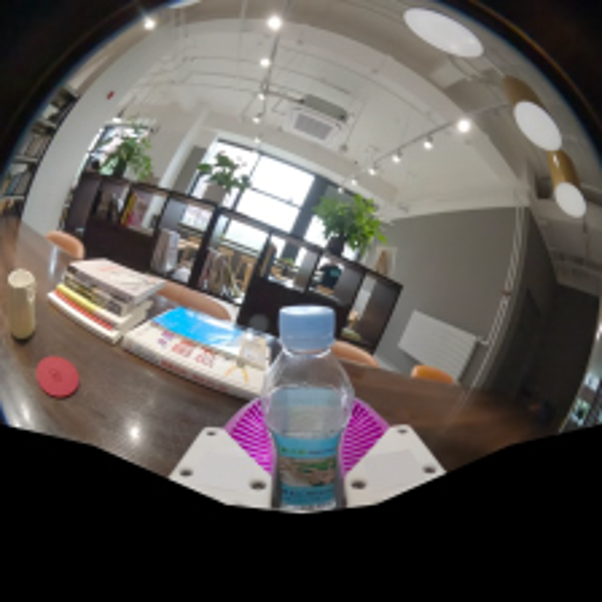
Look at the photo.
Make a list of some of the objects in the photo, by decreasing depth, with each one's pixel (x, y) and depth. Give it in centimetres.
white radiator: [434, 342]; 314.6 cm
white ceiling air conditioner: [315, 119]; 268.2 cm
green potted plant: [356, 224]; 169.3 cm
green potted plant: [224, 176]; 158.8 cm
orange chair: [420, 372]; 103.5 cm
orange chair: [342, 350]; 91.0 cm
orange chair: [186, 296]; 77.2 cm
book: [235, 342]; 51.4 cm
book: [124, 286]; 40.0 cm
book: [151, 342]; 35.4 cm

